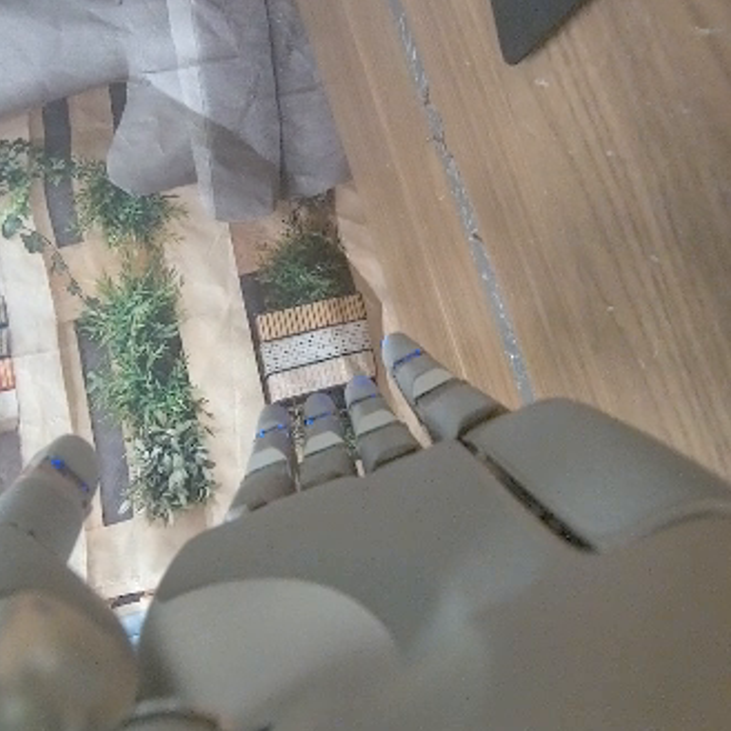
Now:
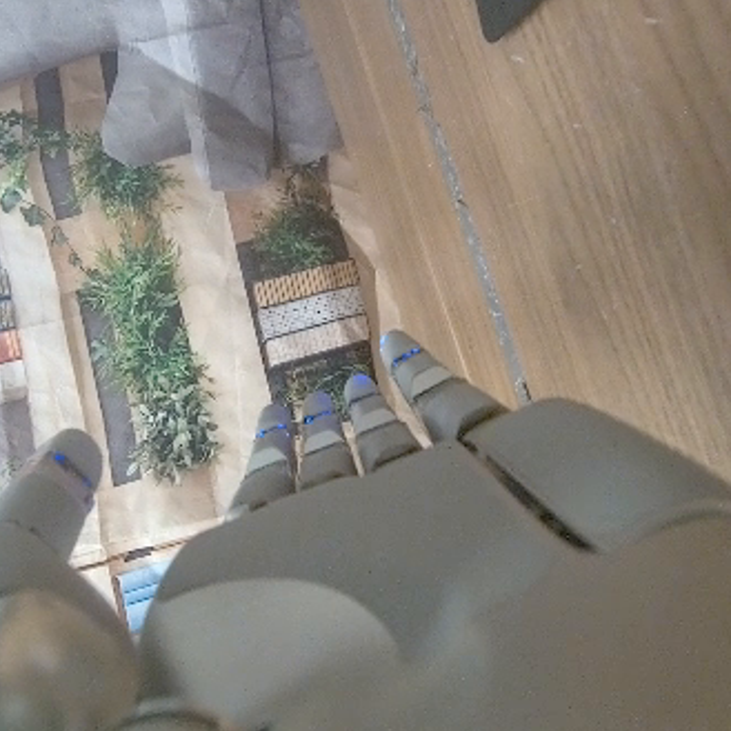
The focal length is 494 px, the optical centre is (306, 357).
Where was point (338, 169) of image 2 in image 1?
[346, 202]
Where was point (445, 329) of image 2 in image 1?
[455, 363]
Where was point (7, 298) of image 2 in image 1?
[3, 326]
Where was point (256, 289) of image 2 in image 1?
[259, 322]
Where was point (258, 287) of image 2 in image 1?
[261, 320]
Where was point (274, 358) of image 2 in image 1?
[276, 394]
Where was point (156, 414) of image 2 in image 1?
[151, 449]
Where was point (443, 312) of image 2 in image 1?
[454, 350]
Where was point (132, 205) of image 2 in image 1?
[134, 234]
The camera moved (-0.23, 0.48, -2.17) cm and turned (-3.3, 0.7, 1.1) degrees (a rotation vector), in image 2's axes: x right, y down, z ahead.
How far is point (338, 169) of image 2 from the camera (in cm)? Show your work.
In image 1: (346, 202)
Lens distortion: small, but non-square pixels can throw off triangulation
Depth ≈ 57.2 cm
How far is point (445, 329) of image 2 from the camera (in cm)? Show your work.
In image 1: (455, 363)
Lens distortion: small
Without the rotation = (455, 363) rotated by (3.3, -0.7, -1.1) degrees = (448, 332)
Disparity in x = 448 − 445 = 3 px, too small to triangulate
Depth ≈ 42.6 cm
